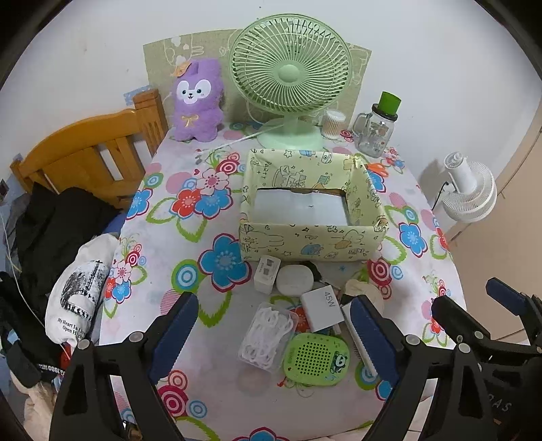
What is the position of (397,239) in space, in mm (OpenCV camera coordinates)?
(248, 5, 362)

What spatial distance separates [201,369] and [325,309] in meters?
0.19

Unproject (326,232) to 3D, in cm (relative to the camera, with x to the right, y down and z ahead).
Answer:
(6.4, -0.5, 24.4)

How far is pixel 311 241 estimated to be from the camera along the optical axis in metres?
0.26

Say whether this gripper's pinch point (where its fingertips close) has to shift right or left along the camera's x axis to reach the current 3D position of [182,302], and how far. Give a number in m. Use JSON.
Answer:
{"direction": "left", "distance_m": 0.046}

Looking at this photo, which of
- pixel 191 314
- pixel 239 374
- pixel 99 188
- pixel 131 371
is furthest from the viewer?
pixel 99 188

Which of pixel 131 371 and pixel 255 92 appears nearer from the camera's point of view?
pixel 131 371

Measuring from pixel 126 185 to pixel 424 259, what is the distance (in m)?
0.96

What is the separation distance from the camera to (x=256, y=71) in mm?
268

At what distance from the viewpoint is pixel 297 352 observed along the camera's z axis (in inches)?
9.68

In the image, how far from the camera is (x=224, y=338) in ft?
0.84

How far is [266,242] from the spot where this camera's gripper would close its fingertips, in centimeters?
13.5

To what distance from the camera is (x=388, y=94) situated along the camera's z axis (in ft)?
1.18

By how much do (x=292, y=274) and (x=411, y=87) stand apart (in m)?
0.67

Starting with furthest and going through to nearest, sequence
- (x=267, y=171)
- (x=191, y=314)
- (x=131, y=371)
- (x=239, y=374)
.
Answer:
(x=267, y=171), (x=239, y=374), (x=191, y=314), (x=131, y=371)

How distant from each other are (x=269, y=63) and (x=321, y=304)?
1.233ft

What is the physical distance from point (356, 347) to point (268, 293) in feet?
0.51

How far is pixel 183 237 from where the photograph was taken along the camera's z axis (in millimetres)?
330

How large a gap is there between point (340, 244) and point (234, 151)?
1.113 feet

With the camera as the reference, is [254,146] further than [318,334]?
Yes

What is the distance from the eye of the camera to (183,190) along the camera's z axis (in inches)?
15.19

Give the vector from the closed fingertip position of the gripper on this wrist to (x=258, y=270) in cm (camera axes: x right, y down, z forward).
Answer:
(-1.8, 0.9, 13.6)

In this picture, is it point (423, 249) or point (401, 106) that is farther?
point (401, 106)

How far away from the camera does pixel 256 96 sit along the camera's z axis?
1.058 ft

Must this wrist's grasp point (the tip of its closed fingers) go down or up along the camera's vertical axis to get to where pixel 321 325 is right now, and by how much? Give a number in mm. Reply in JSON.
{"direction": "down", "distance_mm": 82}

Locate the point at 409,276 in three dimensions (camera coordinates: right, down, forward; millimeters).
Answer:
(254, 74, 322)

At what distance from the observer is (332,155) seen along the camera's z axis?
322 mm
